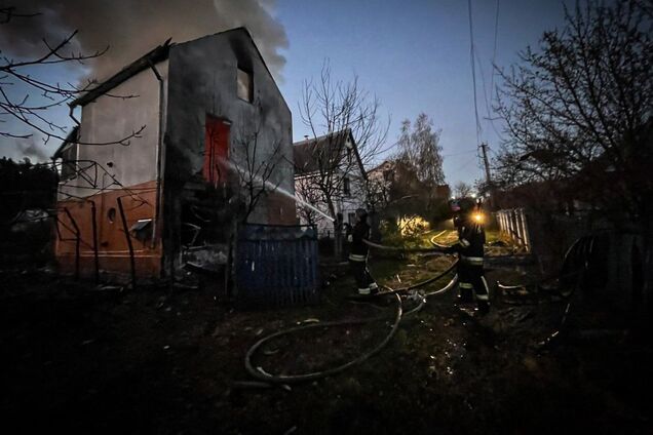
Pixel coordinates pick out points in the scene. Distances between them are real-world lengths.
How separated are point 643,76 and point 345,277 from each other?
7265 mm

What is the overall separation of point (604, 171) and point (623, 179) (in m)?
0.35

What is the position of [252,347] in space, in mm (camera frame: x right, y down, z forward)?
(-1051, 1834, 4023)

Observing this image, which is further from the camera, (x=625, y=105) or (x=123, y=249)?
(x=123, y=249)

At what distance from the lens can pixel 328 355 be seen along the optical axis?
3.88 metres

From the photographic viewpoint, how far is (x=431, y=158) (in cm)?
2591

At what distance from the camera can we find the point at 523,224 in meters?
9.91

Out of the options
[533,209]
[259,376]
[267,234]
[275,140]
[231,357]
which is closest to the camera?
[259,376]

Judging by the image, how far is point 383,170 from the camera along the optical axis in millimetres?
20547

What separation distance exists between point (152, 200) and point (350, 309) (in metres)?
6.70

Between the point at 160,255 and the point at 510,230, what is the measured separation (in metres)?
13.4

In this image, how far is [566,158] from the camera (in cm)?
512

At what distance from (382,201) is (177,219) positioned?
11491mm

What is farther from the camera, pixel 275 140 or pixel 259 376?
pixel 275 140

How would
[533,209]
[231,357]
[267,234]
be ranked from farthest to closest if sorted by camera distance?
[533,209] → [267,234] → [231,357]

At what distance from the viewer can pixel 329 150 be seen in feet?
37.7

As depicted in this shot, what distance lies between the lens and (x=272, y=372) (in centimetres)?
350

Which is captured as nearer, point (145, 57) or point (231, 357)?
point (231, 357)

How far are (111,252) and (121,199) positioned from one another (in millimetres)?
1881

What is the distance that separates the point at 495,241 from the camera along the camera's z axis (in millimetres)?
12625

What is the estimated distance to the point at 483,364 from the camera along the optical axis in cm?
346

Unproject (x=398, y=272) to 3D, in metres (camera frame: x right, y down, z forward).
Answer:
(2.34, 1.77, 9.20)

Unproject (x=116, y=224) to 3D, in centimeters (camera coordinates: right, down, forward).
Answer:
(-700, 22, 951)
